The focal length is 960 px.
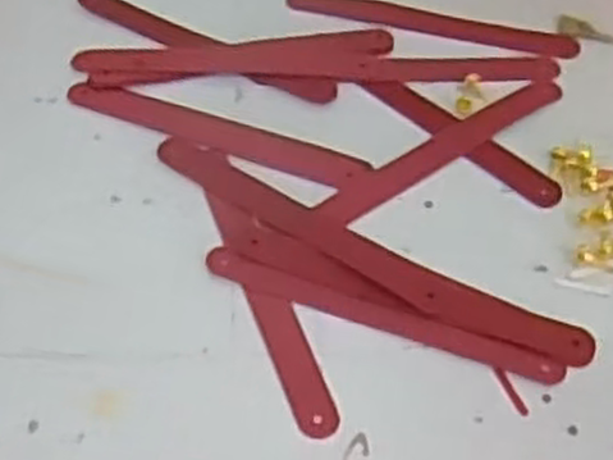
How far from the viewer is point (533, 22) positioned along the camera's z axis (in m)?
0.434

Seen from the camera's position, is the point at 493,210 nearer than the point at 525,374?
No

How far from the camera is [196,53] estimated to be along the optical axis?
423 millimetres

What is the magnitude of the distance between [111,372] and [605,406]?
167mm

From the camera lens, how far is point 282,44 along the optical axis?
42.6 cm

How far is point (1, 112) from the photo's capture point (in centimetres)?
40.3

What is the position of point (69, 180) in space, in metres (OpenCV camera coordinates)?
(-0.094, -0.020, 0.382)

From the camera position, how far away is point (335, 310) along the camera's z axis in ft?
1.124

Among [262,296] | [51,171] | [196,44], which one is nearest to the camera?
[262,296]

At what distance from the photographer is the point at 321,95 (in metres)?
0.407

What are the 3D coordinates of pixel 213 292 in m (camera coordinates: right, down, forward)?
(-0.034, 0.023, 0.349)

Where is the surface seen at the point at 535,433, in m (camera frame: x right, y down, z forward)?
(0.075, 0.066, 0.314)

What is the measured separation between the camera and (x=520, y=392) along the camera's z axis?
12.73 inches

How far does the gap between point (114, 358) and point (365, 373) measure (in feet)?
0.287

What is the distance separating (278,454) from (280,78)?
0.561ft

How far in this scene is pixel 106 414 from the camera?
32.2 cm

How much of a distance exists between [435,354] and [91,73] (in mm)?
194

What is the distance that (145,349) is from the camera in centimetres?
33.7

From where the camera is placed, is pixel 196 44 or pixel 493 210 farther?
pixel 196 44

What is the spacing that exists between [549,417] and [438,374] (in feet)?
0.127

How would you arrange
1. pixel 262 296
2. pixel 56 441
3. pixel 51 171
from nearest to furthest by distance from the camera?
pixel 56 441 → pixel 262 296 → pixel 51 171

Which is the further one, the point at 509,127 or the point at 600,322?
the point at 509,127

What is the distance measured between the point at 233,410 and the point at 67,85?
0.171m
